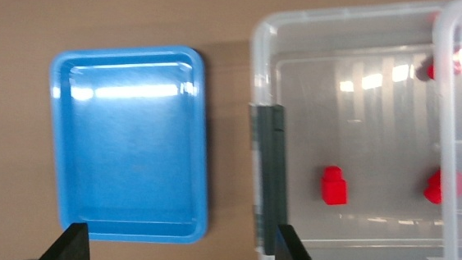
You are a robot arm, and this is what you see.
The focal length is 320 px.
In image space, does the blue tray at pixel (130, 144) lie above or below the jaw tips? Above
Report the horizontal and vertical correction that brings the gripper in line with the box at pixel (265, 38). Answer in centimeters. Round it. Right 8 cm and up 14 cm
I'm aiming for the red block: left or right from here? Right
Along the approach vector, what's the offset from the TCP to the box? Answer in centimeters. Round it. 21 cm
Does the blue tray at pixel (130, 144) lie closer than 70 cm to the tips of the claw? Yes
